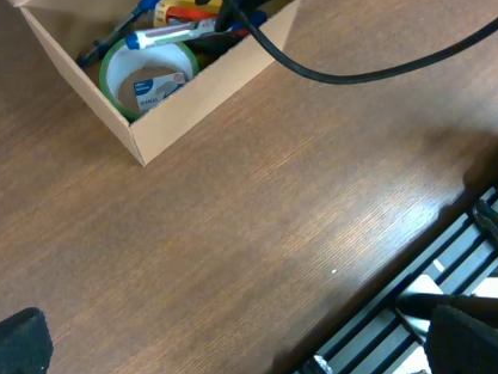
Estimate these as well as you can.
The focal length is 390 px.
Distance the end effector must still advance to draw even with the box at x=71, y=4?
297 mm
